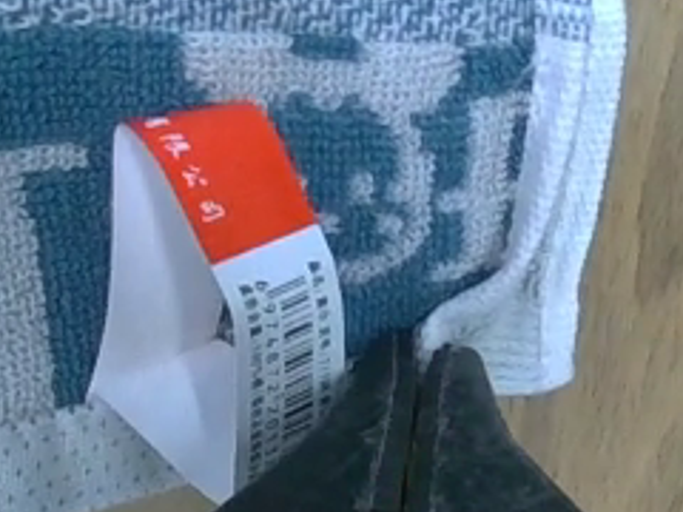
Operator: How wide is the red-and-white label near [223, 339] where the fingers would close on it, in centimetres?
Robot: About 2.8cm
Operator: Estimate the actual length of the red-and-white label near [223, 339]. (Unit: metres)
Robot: About 0.044m
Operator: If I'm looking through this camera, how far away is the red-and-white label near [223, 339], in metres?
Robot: About 0.125m
